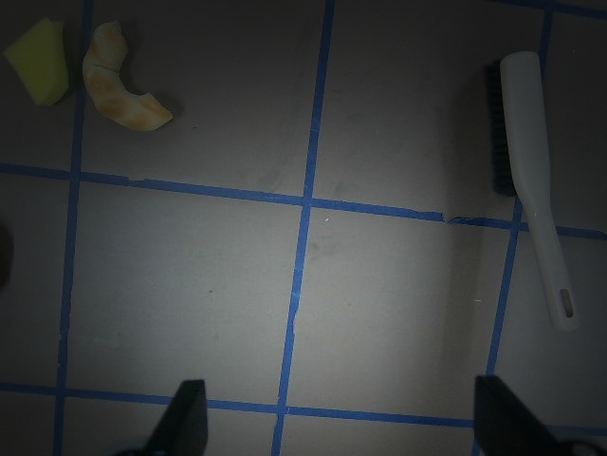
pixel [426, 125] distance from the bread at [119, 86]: 0.32 meters
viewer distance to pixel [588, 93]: 0.49 meters
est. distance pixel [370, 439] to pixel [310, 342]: 0.14 meters
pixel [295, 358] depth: 0.50 meters
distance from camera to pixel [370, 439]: 0.52 meters
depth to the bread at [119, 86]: 0.44 meters
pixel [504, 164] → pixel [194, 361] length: 0.41 meters
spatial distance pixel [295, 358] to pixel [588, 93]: 0.44 meters
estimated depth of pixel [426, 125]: 0.48 meters
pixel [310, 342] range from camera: 0.50 meters
